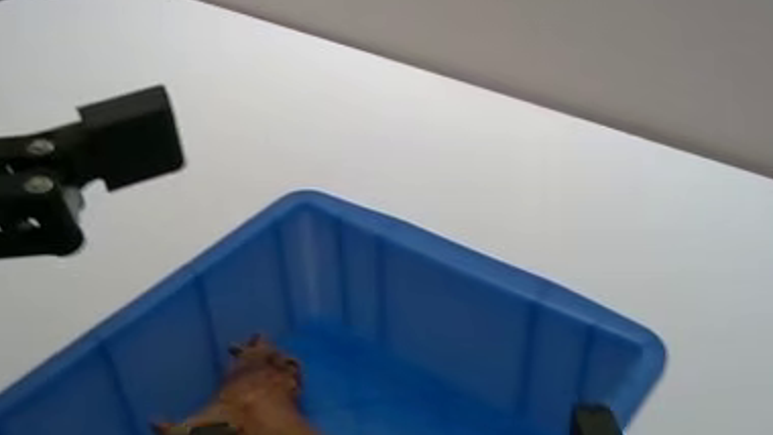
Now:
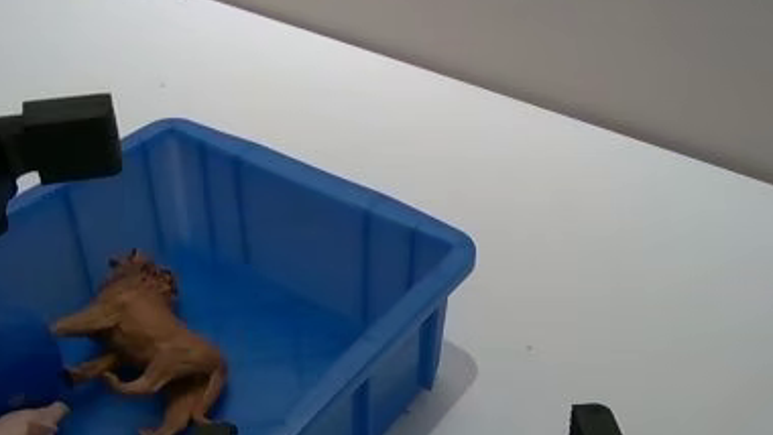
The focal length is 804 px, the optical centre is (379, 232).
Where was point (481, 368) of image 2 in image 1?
out of view
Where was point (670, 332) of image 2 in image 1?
out of view
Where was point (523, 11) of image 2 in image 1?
[662, 49]
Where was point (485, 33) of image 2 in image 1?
[616, 73]
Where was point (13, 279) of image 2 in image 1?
[148, 379]
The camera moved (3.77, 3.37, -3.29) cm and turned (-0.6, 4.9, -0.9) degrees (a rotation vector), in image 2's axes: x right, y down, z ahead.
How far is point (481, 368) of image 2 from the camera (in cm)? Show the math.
In image 1: out of view, so can't triangulate
Estimated depth ≈ 36.7 cm
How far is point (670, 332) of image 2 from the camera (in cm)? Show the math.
In image 1: out of view, so can't triangulate
Estimated depth ≈ 38.9 cm
